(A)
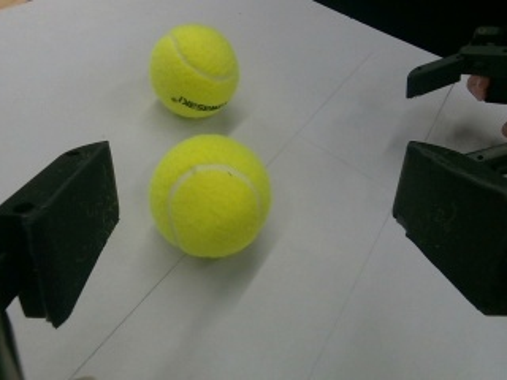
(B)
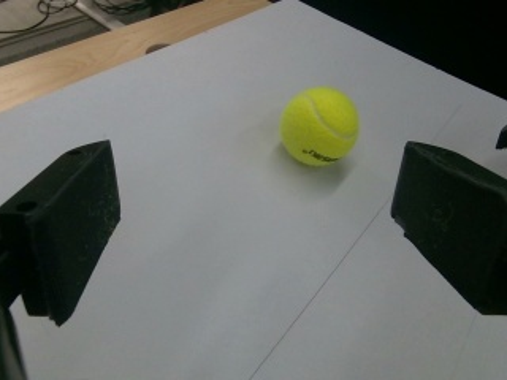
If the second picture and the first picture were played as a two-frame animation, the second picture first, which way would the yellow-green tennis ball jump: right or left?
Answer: Left
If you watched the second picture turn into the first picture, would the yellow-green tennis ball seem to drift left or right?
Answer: Left
